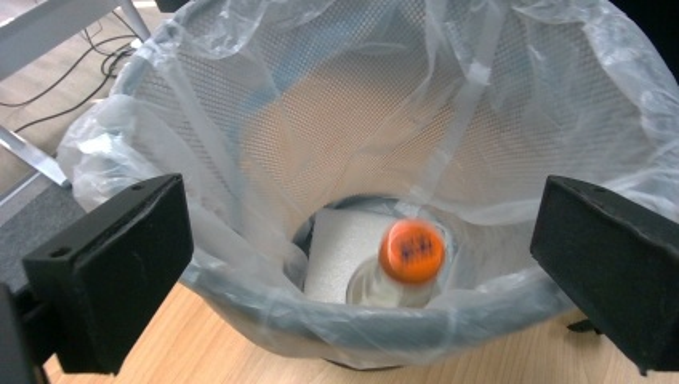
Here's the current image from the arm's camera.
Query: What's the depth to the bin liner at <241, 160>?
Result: That's 28.3cm.
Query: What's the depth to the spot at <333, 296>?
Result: That's 36.3cm.
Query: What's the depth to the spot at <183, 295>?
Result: That's 38.9cm.
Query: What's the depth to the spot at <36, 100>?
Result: That's 171.5cm.
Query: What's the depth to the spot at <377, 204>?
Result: That's 41.0cm.
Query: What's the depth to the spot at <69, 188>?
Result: That's 135.4cm.
